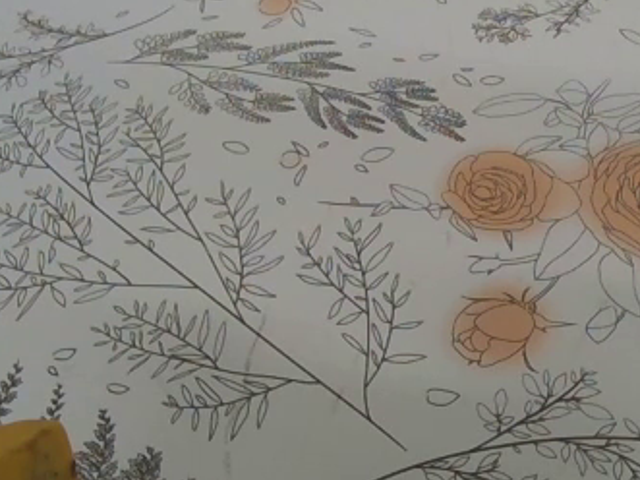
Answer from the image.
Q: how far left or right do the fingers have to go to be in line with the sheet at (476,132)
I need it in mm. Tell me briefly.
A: Maybe 12 mm to the right.
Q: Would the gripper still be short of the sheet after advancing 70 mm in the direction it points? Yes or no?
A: yes
